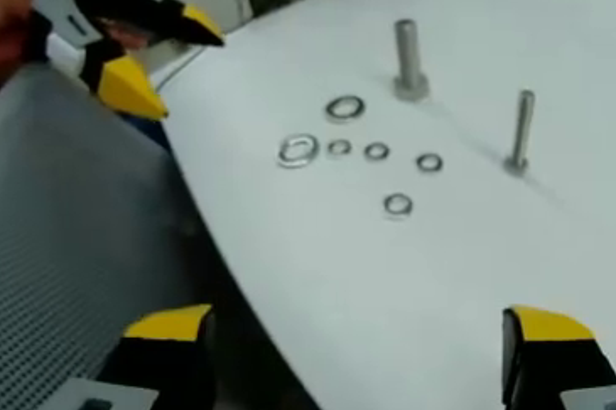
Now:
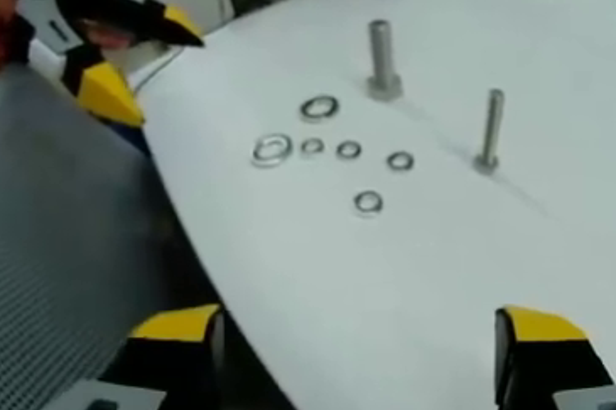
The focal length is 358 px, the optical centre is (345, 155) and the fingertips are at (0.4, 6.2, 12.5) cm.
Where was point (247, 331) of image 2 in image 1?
[271, 330]
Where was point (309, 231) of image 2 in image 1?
[337, 233]
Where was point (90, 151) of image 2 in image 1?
[111, 148]
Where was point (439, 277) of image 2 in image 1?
[467, 279]
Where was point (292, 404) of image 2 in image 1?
[316, 402]
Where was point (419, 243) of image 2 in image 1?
[448, 245]
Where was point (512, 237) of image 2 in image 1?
[540, 238]
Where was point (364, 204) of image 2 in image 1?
[393, 206]
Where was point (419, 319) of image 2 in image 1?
[444, 321]
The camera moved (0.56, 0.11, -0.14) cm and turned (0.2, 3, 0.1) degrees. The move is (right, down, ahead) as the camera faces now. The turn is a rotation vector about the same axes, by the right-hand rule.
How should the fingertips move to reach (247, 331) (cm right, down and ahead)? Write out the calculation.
In image 1: (271, 330)
Lens distortion: too large to triangulate
Depth by eye ≈ 17.3 cm
Right of the camera ≈ -5.3 cm
Down from the camera ≈ 9.6 cm
Offset = (right, down, depth) - fingertips = (-5.3, 9.6, 17.3) - (0.4, 6.2, 12.5) = (-5.7, 3.4, 4.8) cm
Would closing now pinch that exact spot? no
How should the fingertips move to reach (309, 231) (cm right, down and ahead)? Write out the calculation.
In image 1: (337, 233)
Lens distortion: small
Corrected for the turn = (337, 233) rotated by (-0.2, -3, -0.1) degrees = (318, 235)
Disparity in x = 318 - 309 = 9 px, too small to triangulate
Depth by eye ≈ 21.9 cm
Right of the camera ≈ -2.2 cm
Down from the camera ≈ 4.8 cm
Offset = (right, down, depth) - fingertips = (-2.2, 4.8, 21.9) - (0.4, 6.2, 12.5) = (-2.6, -1.4, 9.4) cm
Would closing now pinch that exact spot? no
